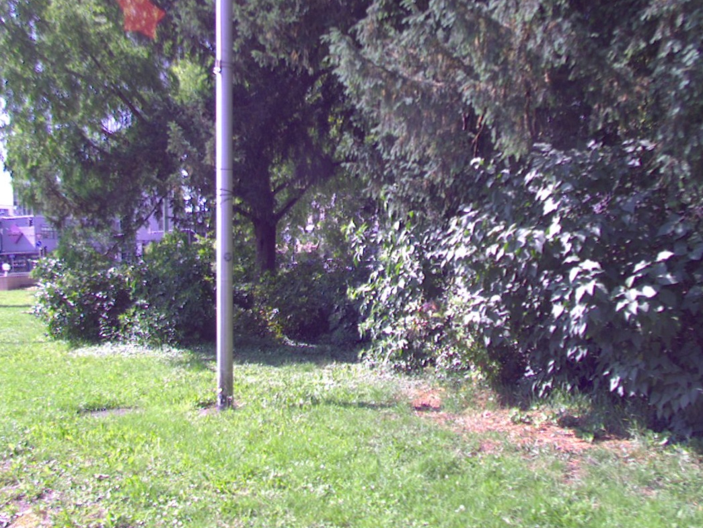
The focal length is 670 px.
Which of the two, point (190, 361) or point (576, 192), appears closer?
point (576, 192)

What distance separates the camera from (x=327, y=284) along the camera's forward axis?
12.8m

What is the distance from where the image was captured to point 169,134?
1055cm

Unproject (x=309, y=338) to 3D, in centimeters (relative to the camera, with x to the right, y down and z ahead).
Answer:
(-72, 124, 1161)

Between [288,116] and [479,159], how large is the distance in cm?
642

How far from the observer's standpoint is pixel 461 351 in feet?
19.9

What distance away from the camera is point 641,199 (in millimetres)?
4164

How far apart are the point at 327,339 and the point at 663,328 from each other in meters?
7.89

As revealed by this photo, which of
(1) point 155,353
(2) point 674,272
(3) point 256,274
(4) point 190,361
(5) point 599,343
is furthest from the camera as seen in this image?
(3) point 256,274

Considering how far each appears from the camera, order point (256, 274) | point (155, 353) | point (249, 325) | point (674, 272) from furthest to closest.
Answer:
point (256, 274) → point (249, 325) → point (155, 353) → point (674, 272)

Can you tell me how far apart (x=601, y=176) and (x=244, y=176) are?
6.90m

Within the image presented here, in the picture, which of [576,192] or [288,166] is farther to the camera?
[288,166]

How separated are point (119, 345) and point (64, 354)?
34.6 inches

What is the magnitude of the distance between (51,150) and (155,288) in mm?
3119

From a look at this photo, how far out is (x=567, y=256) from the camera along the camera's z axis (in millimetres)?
4368

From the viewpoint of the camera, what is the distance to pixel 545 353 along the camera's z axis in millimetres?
5383

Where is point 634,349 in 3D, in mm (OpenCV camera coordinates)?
(1795, 525, 4232)

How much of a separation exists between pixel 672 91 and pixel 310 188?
316 inches

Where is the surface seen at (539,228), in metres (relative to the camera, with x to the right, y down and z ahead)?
(1.41, -0.26, 4.97)

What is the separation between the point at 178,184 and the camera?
9575 millimetres

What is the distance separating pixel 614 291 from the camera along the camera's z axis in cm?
392

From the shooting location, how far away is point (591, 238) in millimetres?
4064

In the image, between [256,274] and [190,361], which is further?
[256,274]
